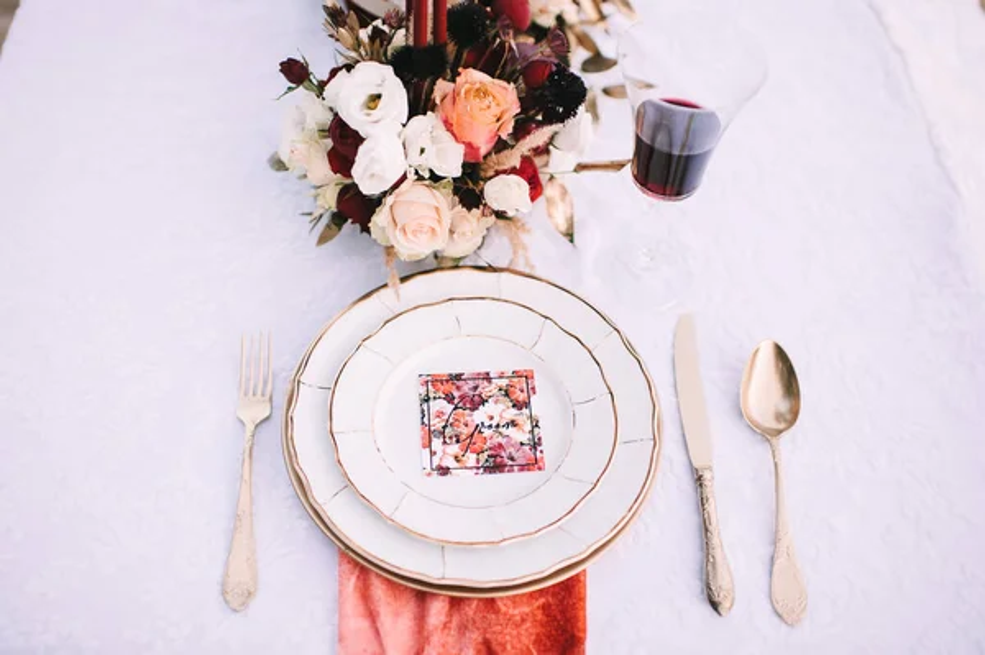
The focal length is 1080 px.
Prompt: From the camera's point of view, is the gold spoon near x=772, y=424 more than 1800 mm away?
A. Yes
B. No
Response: B.

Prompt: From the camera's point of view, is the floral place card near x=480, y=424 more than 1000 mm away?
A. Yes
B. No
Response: B.

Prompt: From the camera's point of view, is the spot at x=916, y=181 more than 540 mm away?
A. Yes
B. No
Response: A.

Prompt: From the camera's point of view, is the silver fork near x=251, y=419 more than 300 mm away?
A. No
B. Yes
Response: B.

